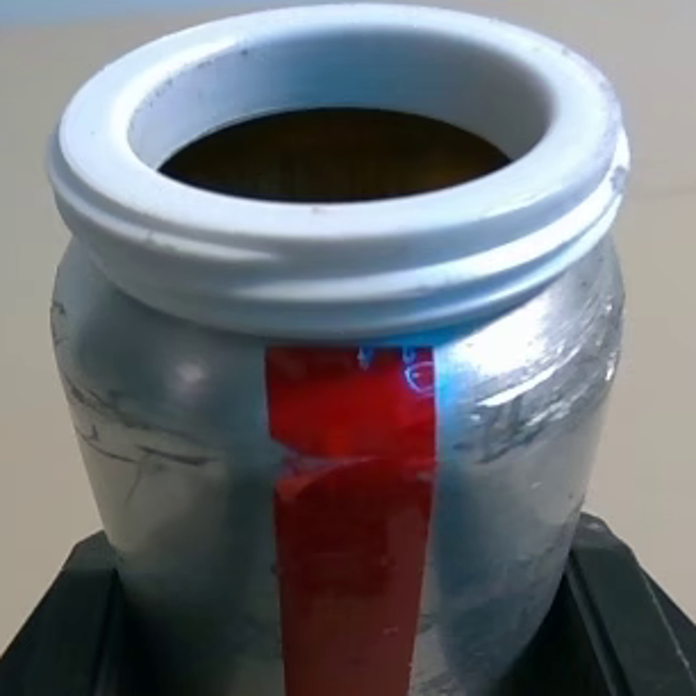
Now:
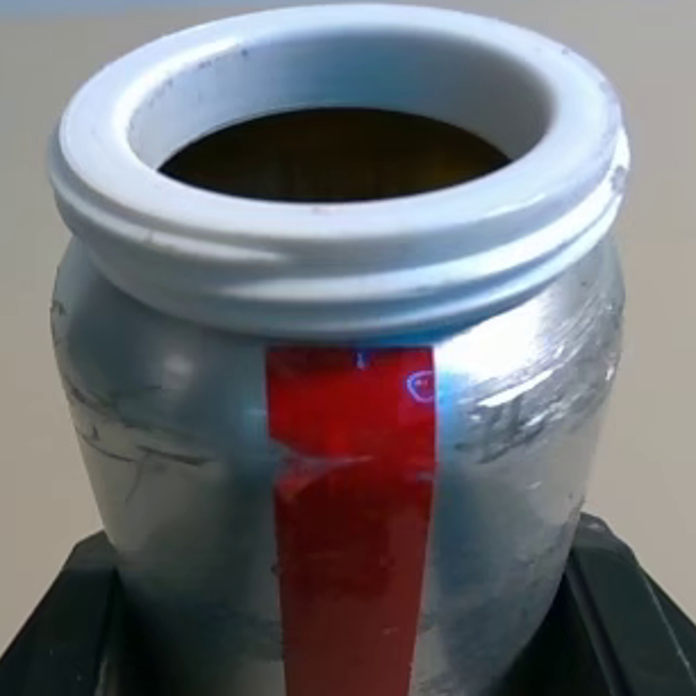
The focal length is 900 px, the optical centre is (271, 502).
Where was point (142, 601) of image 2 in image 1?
on the gripper
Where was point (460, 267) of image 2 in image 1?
on the gripper
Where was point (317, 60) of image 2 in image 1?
moved
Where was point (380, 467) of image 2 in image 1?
moved
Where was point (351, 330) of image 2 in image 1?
moved
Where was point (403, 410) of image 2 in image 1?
moved
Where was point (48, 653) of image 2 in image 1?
on the gripper
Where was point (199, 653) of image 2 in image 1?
on the gripper
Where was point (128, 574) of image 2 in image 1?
on the gripper
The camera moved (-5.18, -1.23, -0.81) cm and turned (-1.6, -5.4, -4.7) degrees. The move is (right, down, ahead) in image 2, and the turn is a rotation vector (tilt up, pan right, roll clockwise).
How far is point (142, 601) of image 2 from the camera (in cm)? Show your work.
Same point in image 1: it moves with the camera, so can't triangulate
Depth ≈ 9.5 cm
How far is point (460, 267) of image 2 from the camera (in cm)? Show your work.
Same point in image 1: it moves with the camera, so can't triangulate
Depth ≈ 6.5 cm
